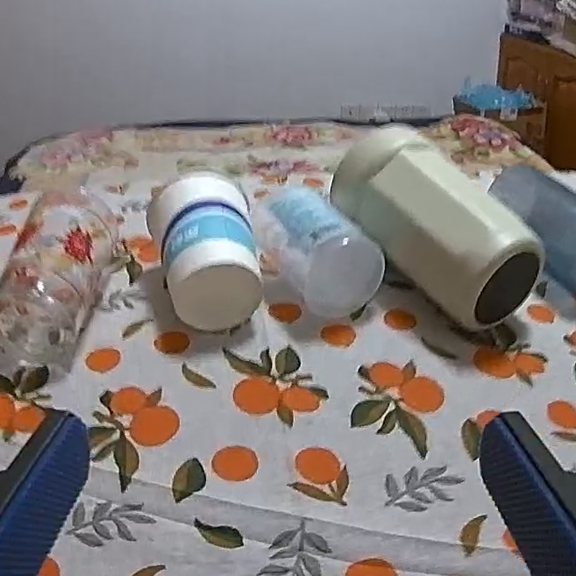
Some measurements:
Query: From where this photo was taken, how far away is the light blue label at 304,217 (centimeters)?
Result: 32.5 centimeters.
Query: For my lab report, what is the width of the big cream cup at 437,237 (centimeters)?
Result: Close to 7.6 centimeters.
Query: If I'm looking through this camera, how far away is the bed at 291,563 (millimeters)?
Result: That's 191 millimeters.
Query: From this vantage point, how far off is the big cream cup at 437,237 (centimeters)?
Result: 30.1 centimeters or so.
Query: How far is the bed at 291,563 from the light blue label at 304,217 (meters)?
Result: Looks like 0.200 meters.
